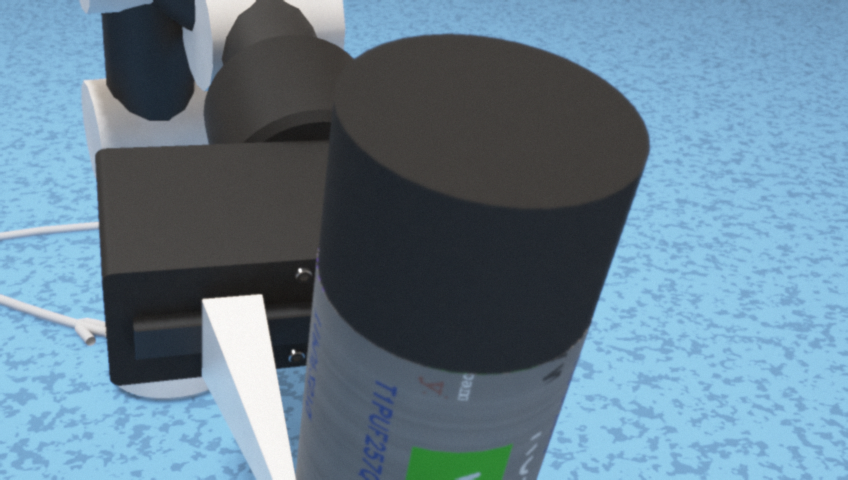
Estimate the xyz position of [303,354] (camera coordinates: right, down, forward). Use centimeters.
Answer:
(-3.8, 3.6, 30.9)

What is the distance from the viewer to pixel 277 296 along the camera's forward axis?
29.1 cm

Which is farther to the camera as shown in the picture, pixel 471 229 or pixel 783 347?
pixel 783 347

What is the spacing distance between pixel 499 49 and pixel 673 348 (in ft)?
1.363

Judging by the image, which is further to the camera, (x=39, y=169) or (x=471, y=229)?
(x=39, y=169)

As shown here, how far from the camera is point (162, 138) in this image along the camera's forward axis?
1.554 ft

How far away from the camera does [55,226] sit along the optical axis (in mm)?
722

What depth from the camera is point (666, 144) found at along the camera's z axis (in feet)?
3.072

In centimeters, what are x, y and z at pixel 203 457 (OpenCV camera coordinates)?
(-10.8, 10.7, 48.0)

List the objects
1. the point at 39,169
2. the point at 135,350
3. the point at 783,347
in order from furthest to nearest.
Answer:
the point at 39,169 → the point at 783,347 → the point at 135,350

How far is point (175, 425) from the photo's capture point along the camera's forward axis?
504 mm

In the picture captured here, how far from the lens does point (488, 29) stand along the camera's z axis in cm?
140.5

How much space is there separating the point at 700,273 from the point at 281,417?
480 millimetres

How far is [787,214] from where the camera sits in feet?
2.555

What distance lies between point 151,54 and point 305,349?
8.00 inches

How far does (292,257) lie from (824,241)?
559 millimetres

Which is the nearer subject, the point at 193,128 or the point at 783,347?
the point at 193,128

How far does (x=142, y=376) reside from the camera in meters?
0.297

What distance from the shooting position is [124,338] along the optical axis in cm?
28.5

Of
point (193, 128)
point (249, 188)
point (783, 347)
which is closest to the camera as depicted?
point (249, 188)

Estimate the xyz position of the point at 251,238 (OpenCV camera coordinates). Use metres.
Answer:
(-0.051, 0.000, 0.289)

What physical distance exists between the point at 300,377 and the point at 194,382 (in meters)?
0.059

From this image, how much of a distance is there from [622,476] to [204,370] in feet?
0.828
